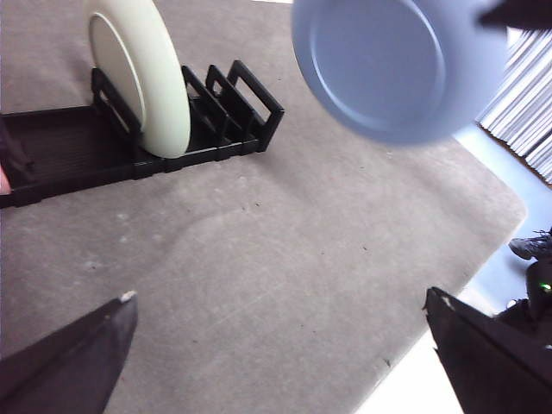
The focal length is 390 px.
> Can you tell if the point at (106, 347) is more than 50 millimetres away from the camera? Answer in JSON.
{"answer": true}
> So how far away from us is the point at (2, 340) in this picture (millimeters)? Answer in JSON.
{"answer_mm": 310}
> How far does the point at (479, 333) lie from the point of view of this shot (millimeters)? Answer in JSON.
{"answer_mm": 92}
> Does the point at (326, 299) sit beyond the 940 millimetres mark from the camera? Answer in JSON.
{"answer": false}
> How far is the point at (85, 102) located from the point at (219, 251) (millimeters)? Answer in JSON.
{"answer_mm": 275}
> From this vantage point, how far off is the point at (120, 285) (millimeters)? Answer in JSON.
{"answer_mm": 377}
